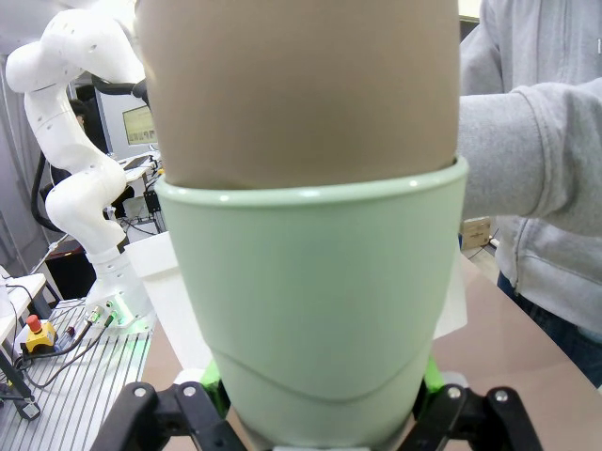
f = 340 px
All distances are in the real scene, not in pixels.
Query: what is distance between the spot at (x=127, y=214) and the spot at (x=553, y=28)
Roughly is fine.
Result: 272 centimeters
Query: what is distance between the spot at (x=277, y=334) and the spot at (x=102, y=405)
Roughly is fine.
Result: 72 centimeters
Query: what is distance between the spot at (x=504, y=308) and the spot at (x=299, y=322)
Roughly is fine.
Result: 54 centimeters
Query: Distance of the spot at (x=127, y=214) from the lens? Roughly is fine.
Result: 242 centimeters
Query: depth check: the spot at (x=258, y=400) vs the spot at (x=553, y=28), which is farther
Result: the spot at (x=553, y=28)
Query: What is the depth value of the spot at (x=277, y=334)? Roughly is fine.
Result: 6 centimeters
Query: Camera-to-spot at (x=504, y=308) range? Roughly is fine.
Result: 47 centimeters
